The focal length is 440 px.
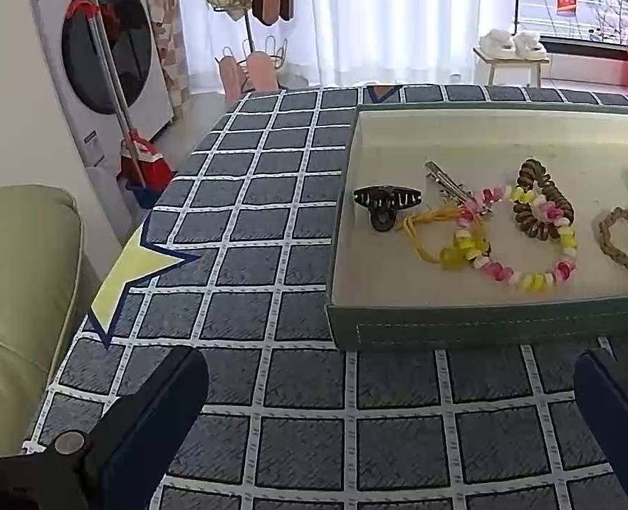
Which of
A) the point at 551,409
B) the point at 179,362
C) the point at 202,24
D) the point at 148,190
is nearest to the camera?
the point at 179,362

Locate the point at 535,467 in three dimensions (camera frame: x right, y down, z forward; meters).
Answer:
(0.088, 0.091, 0.151)

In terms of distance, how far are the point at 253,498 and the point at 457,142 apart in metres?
0.29

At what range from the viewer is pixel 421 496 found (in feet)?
0.51

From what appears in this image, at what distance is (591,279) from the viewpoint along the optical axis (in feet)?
0.70

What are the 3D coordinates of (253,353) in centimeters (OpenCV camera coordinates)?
(-3.2, 5.1, 22.2)

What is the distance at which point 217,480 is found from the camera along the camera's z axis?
0.17m

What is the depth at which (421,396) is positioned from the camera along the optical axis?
0.19 m

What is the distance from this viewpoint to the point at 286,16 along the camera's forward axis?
162.2 cm

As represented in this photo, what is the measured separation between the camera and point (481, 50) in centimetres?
153.2

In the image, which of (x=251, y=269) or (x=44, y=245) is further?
(x=44, y=245)

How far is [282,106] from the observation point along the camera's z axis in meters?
0.44

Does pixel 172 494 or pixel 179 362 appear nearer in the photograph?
pixel 179 362

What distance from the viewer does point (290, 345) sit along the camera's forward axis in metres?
0.22

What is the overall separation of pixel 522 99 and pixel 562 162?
12.6 cm

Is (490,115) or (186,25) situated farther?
(186,25)

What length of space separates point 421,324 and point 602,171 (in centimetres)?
21.9

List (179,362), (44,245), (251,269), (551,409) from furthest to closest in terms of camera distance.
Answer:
(44,245)
(251,269)
(551,409)
(179,362)

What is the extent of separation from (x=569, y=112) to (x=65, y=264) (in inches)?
21.82

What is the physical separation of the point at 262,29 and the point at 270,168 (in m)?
1.69

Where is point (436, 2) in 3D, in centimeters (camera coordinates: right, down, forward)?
(46.8, -103.3, 153.0)

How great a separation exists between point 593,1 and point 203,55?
1854mm

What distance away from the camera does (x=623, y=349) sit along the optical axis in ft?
0.59
